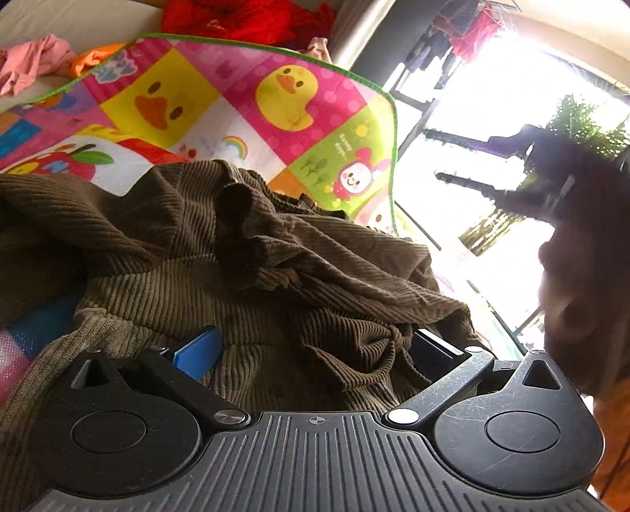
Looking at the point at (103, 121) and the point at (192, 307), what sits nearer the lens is the point at (192, 307).
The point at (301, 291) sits 0.164 m from the camera.
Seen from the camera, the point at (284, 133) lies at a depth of 0.484 m.
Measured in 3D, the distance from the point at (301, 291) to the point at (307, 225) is 0.051 m.
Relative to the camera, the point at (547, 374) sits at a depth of 0.070 m.
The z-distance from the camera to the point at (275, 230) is 0.163 m.
